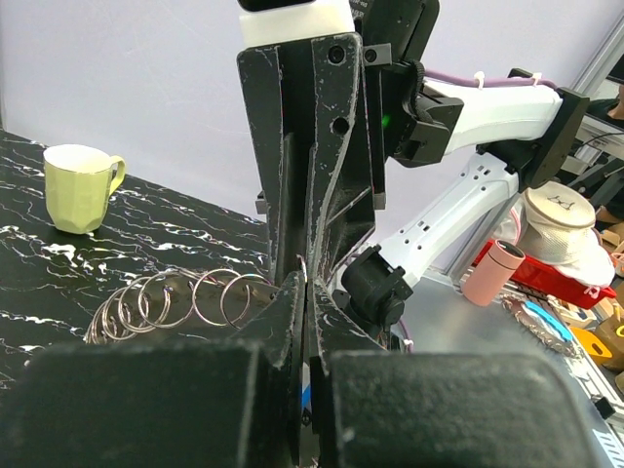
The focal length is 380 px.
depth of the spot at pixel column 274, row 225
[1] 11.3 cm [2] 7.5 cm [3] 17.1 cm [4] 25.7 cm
3
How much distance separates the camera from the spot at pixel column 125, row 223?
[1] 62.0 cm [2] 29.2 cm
1
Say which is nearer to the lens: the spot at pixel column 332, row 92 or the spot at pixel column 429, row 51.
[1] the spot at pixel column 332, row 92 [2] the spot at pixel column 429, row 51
1
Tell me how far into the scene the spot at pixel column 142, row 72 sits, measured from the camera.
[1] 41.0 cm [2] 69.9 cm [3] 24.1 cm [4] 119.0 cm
2
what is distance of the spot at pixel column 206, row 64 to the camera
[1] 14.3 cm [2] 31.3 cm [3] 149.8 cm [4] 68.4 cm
4
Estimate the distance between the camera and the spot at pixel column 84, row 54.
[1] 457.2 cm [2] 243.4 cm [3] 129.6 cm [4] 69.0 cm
4
